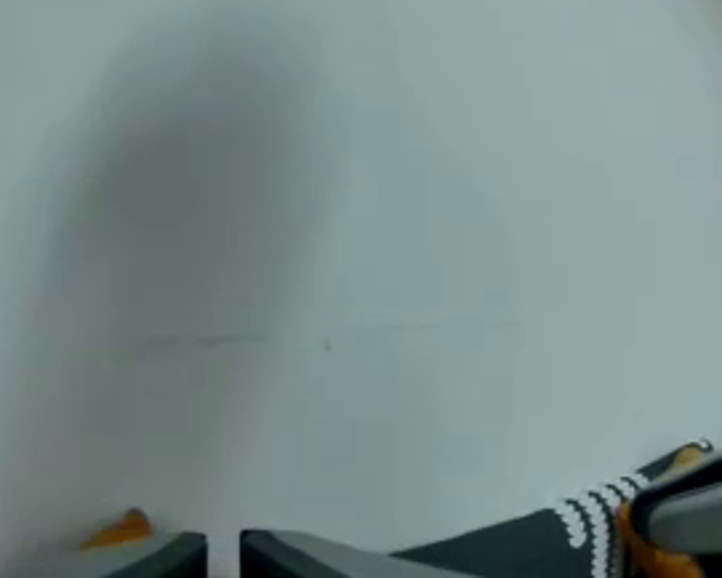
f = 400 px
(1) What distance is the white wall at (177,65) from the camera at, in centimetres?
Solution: 34.1 cm, roughly.
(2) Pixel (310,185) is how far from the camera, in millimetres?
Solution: I'd say 409 mm.
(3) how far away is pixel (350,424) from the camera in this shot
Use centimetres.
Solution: Roughly 43.6 cm.
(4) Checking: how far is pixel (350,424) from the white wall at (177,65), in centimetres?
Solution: Approximately 41.5 cm.
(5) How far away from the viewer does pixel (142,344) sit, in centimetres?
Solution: Maybe 32.5 cm.
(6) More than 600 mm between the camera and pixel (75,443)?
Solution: No
